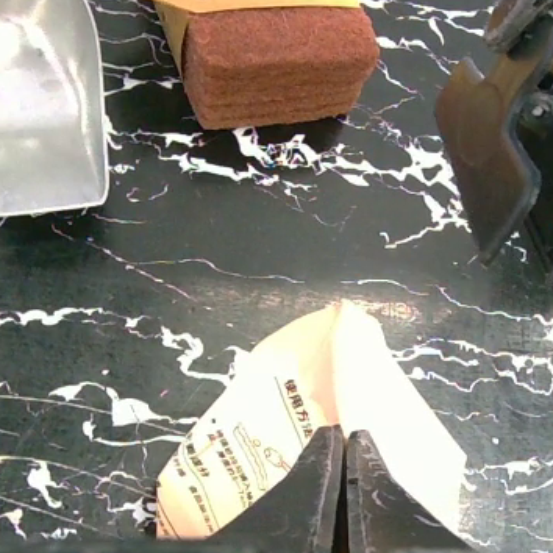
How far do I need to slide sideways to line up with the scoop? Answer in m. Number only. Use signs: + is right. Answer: -0.179
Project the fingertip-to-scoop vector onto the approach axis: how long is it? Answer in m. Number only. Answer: 0.246
